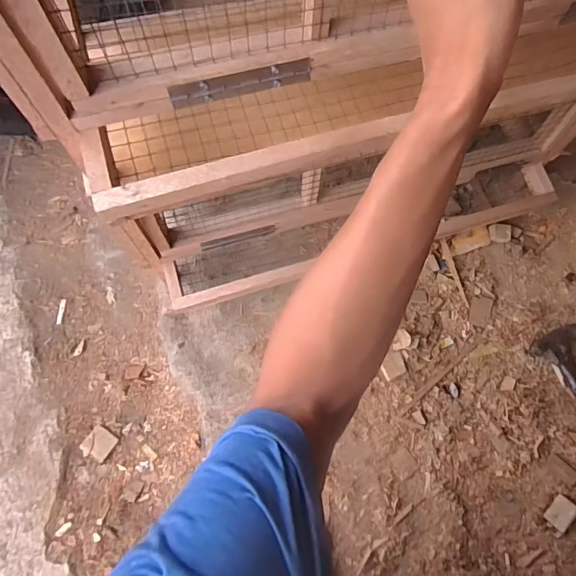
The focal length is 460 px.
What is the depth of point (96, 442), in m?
0.653
